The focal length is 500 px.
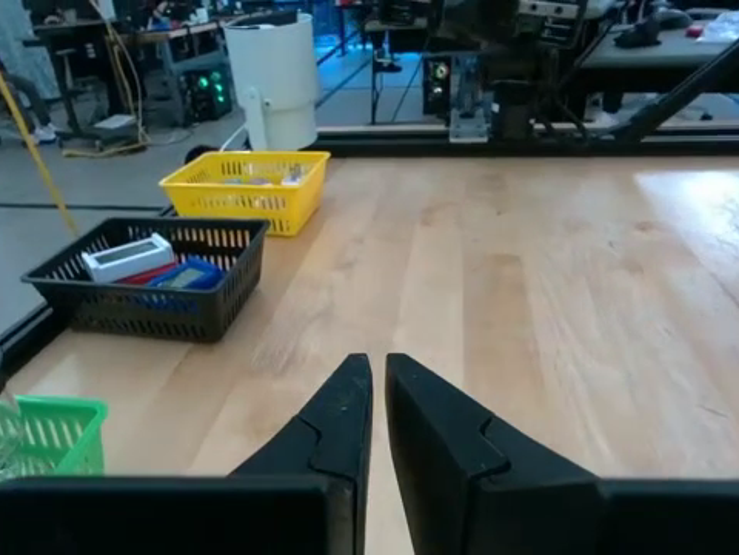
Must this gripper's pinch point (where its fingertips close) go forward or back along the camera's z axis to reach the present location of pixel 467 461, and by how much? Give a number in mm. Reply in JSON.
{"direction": "back", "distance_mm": 47}

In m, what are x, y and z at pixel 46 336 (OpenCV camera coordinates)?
(-0.239, 0.044, 0.348)

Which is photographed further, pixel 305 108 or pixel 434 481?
pixel 305 108

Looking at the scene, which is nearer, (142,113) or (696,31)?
(696,31)

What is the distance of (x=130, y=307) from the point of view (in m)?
0.33

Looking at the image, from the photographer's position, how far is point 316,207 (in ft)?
1.79

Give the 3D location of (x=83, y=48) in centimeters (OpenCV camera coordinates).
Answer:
(-197.1, -158.0, 328.3)

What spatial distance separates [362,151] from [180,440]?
52.7 centimetres

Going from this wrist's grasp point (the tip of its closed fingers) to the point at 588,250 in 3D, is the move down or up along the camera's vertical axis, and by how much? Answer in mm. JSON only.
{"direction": "up", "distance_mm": 44}

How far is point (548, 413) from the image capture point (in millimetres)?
287

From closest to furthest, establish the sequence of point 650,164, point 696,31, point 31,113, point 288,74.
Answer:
point 288,74, point 650,164, point 696,31, point 31,113

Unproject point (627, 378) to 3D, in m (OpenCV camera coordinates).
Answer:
(0.153, 0.061, 0.310)

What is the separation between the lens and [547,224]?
1.646ft

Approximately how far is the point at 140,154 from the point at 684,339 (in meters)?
3.53

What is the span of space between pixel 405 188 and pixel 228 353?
0.34 m

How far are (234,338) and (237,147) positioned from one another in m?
0.38

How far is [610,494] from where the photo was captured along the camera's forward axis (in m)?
0.04

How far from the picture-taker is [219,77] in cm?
364.7

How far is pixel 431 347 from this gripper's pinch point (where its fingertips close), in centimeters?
23.5

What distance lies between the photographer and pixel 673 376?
1.020 ft

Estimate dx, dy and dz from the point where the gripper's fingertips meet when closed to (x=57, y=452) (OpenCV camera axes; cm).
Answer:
(-14.8, 6.2, 11.2)

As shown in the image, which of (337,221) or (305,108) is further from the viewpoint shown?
(305,108)

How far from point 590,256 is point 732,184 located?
25.8 cm

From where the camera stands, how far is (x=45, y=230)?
2.34 meters

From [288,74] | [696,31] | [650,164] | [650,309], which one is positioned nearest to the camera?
[650,309]

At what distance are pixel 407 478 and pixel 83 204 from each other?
290.1 cm

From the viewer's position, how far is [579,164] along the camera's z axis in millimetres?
654
